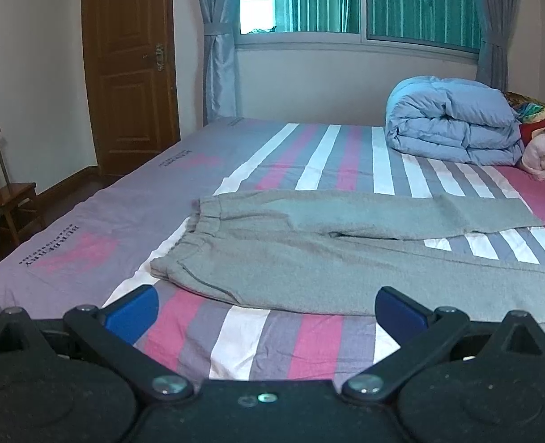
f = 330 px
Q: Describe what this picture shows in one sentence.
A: A black gripper with two blue-padded fingers faces a grey long-sleeved garment spread on a wide striped bed, with a folded blue quilt, a window and a wooden door behind it.
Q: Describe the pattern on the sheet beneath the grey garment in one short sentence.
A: It has stripes of white, pink and greyish purple.
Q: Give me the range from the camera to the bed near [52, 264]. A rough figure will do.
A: approx. 22 inches
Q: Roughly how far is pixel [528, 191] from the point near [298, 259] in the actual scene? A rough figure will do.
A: approx. 34 inches
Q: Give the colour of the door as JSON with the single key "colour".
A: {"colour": "brown"}
